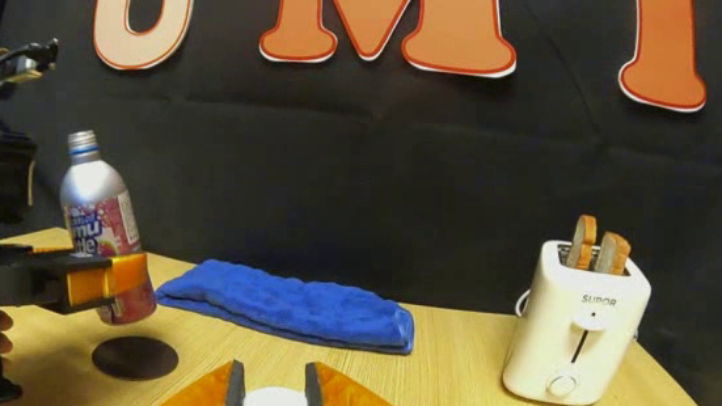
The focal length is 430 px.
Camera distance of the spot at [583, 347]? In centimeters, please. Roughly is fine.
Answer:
Looking through the camera, the spot at [583, 347] is about 34 centimeters away.
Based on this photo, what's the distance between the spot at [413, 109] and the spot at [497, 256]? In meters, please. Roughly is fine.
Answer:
The distance of the spot at [413, 109] from the spot at [497, 256] is about 0.26 meters.
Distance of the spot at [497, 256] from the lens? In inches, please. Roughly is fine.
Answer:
Seen from the camera, the spot at [497, 256] lies at a depth of 22 inches.
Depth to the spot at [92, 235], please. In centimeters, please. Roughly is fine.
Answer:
The range from the camera to the spot at [92, 235] is 25 centimeters.
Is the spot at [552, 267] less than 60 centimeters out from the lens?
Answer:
yes
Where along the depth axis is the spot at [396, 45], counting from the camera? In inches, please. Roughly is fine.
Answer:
From the viewpoint of this photo, the spot at [396, 45] is 20 inches away.
